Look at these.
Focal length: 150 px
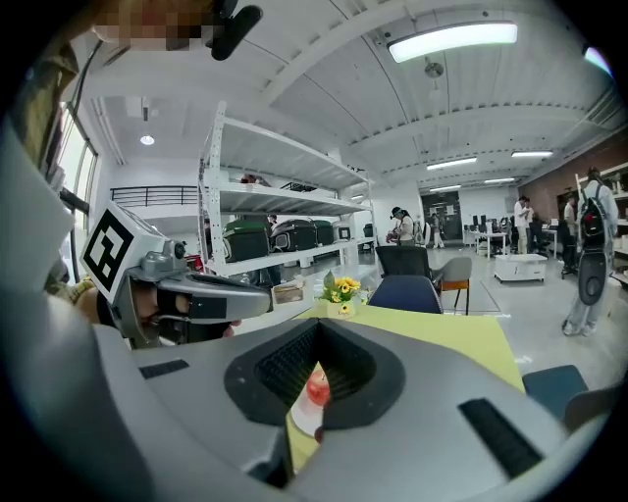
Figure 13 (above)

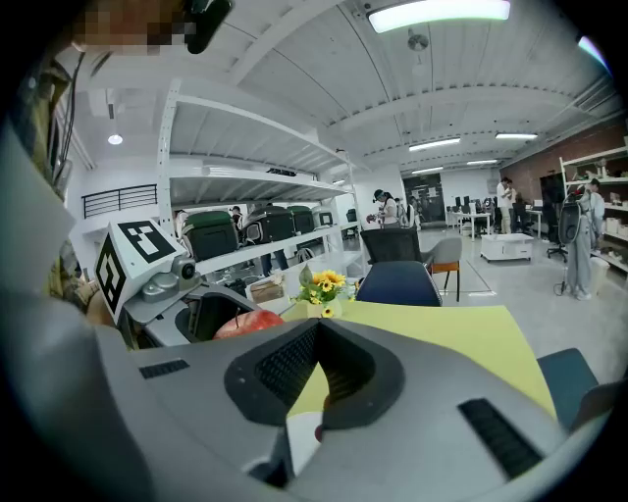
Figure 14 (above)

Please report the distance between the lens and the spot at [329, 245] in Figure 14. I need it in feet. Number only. 8.0
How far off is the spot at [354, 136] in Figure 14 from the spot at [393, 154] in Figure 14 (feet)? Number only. 6.2
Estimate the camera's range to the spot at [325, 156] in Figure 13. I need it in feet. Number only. 4.3
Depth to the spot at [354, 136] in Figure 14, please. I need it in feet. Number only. 9.7
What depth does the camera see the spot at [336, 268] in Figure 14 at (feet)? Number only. 5.2
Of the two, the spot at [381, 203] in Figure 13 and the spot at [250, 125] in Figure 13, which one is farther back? spot at [381, 203] in Figure 13
